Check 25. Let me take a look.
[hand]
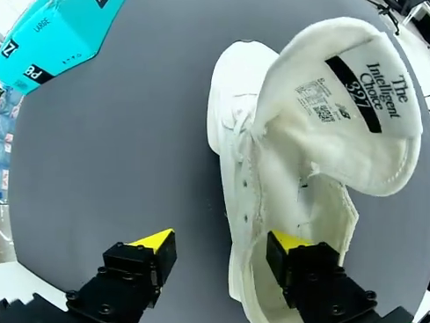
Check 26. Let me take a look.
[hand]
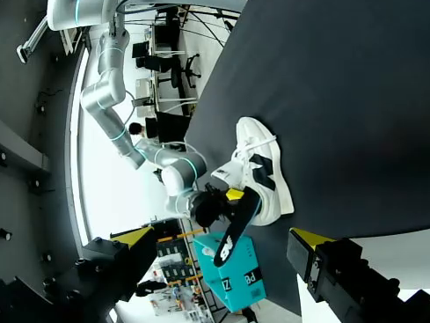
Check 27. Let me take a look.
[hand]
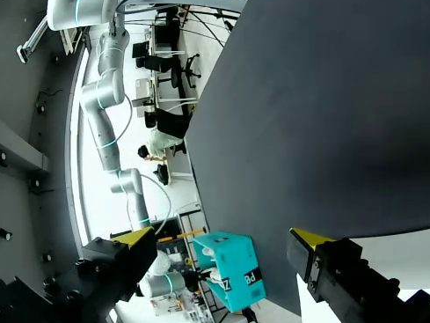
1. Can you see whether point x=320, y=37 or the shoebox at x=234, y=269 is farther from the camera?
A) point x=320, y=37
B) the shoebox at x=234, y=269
B)
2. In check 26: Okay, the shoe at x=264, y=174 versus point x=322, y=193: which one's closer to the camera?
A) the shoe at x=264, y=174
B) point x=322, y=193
B)
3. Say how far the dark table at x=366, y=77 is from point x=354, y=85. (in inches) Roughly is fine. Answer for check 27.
1 inch
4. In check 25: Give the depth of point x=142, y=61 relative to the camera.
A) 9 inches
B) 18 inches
A)
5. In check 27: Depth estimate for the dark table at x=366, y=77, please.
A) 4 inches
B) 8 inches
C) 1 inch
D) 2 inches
B)
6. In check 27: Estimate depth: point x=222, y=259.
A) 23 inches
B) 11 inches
A)
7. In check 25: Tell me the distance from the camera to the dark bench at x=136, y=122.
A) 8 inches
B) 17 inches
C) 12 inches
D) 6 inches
A)
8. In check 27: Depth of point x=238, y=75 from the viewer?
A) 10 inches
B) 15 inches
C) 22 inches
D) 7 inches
C)
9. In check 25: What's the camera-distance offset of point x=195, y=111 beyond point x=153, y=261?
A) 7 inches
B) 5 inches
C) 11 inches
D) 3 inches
B)
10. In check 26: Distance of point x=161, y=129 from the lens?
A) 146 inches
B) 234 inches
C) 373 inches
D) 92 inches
D)
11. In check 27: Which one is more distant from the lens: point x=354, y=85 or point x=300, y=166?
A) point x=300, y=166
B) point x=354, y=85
A)
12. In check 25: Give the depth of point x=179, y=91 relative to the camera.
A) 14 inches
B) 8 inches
B)
